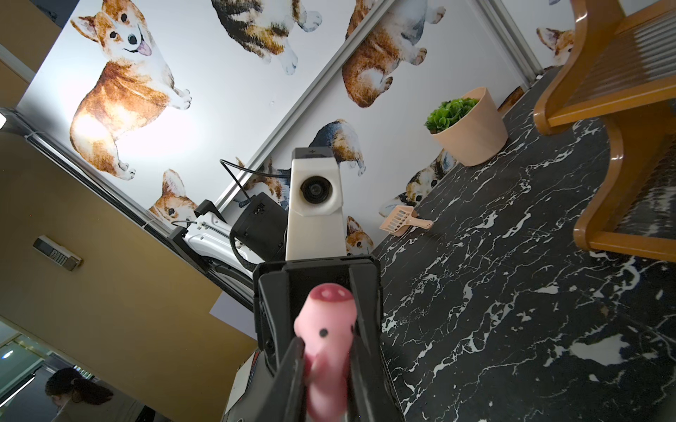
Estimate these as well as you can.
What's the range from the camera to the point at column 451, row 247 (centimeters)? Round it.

46

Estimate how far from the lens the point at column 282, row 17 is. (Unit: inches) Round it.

23

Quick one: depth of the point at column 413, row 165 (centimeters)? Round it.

71

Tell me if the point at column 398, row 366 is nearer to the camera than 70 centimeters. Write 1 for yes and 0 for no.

1

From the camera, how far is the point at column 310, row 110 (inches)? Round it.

26

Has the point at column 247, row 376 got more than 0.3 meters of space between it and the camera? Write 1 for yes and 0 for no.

1

